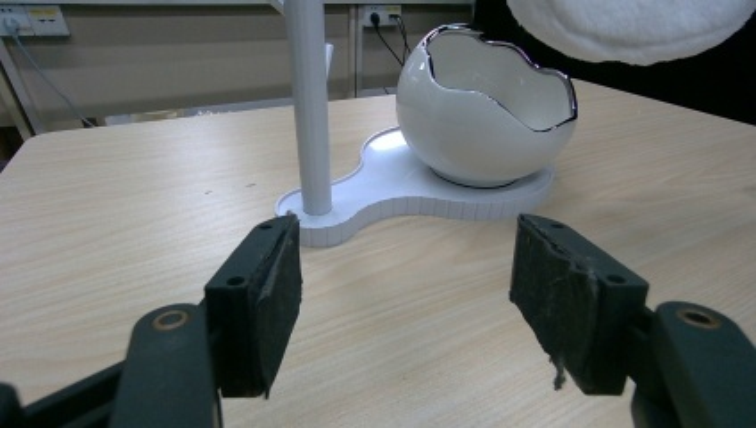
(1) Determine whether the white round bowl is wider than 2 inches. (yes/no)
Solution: Yes
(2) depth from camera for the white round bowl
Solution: Around 9.4 inches
